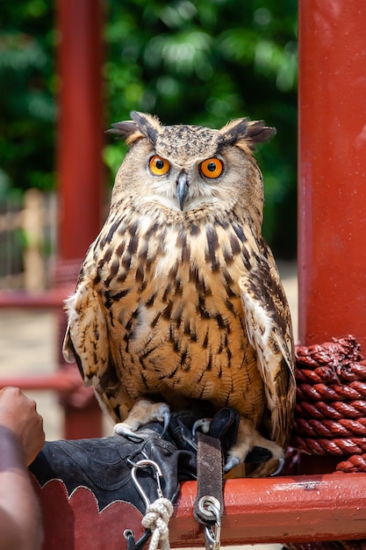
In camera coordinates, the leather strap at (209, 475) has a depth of 1.45 metres.
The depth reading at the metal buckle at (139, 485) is 1.43 metres.
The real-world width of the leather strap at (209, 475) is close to 0.03 metres.
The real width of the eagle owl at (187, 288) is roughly 0.28 metres.
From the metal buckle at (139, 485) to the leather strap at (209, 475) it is 0.08 metres.
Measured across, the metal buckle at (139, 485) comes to 0.03 metres.
